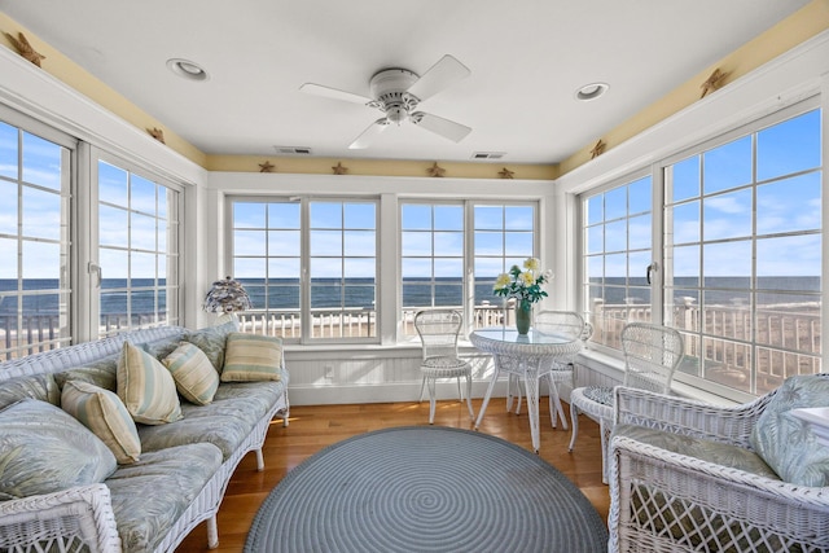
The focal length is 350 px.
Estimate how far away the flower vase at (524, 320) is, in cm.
284.6
